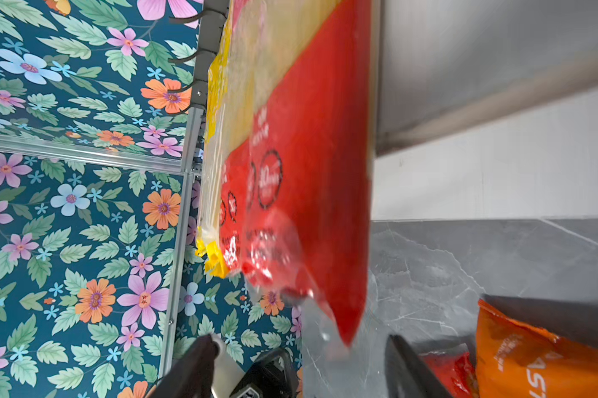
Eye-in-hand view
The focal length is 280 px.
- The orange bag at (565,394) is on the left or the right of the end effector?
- Right.
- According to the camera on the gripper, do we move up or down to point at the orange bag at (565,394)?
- Down.
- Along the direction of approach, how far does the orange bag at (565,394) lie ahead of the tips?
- 9.0 centimetres.
